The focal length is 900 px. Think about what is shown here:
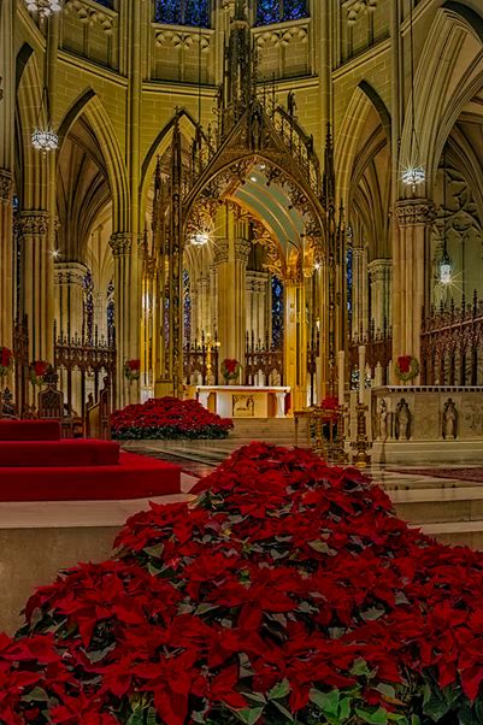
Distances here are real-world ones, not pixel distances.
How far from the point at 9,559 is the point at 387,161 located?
23803 millimetres

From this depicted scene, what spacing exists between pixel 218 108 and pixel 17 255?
300 inches

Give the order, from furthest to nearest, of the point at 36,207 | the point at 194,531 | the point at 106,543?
the point at 36,207 → the point at 106,543 → the point at 194,531

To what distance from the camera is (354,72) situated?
2196 centimetres

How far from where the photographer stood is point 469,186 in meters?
25.6

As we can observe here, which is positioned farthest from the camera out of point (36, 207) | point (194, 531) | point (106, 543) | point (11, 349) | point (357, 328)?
point (357, 328)

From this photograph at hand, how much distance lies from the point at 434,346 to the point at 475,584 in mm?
15226

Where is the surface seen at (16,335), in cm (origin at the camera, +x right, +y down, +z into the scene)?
(-462, -56, 1848)

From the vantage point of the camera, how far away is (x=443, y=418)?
9.44 metres

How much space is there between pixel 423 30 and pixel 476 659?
1824 centimetres

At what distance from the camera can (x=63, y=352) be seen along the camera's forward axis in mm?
22682

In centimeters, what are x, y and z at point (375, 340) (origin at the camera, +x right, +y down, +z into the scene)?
(348, -58, 2341)

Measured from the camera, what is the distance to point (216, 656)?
6.97 ft

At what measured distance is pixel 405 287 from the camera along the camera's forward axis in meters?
19.0

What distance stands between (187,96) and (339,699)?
74.9 feet

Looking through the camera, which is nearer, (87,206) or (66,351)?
(66,351)

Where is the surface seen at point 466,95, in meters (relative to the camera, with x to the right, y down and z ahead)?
(4.84, -5.73, 19.21)

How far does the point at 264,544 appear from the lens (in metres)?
2.78

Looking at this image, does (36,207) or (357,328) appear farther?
(357,328)

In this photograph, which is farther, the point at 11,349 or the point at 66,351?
the point at 66,351

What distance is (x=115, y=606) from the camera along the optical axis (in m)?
2.30

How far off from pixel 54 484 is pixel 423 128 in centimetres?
1645

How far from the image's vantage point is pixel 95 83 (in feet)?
73.6
